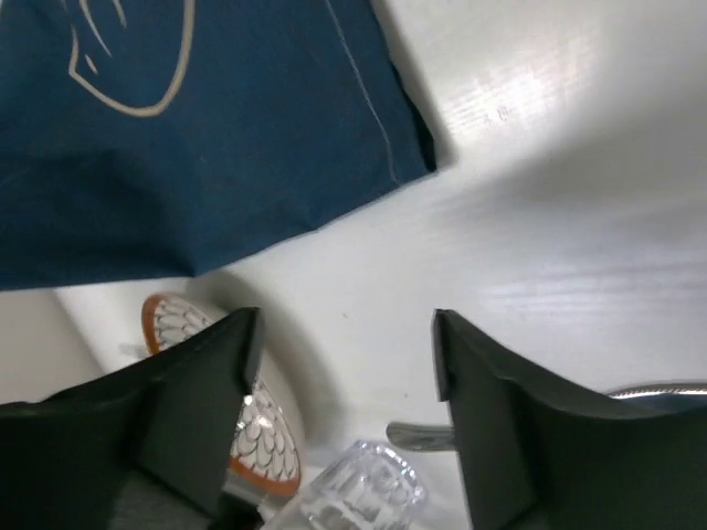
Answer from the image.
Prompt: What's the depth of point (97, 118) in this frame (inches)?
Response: Roughly 13.1 in.

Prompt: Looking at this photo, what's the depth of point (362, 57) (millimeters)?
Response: About 178 mm.

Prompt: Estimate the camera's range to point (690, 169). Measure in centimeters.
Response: Roughly 13.0 cm from the viewpoint.

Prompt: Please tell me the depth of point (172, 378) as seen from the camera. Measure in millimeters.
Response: Approximately 86 mm.

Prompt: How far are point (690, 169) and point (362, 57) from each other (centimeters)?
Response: Close to 12.4 cm.

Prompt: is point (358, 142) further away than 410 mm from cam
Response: no

